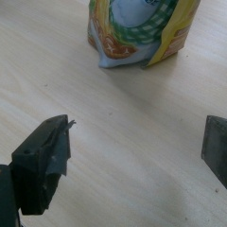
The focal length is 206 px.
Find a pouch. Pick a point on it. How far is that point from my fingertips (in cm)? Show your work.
Where the fingertips would meet: at (133, 129), depth: about 11.2 cm
Pouch: at (139, 28), depth: about 13.2 cm
Forward = object depth - fingertip depth = 13.2 - 11.2 = 2.0 cm
Right of the fingertips: about 0.6 cm
Down from the fingertips: about -6.3 cm
Straight-line distance = sqrt(forward^2 + right^2 + down^2) = sqrt(2.0^2 + 0.6^2 + (-6.3)^2) = 6.6 cm
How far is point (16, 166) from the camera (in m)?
0.065
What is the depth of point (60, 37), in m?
0.201
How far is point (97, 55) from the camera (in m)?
0.187
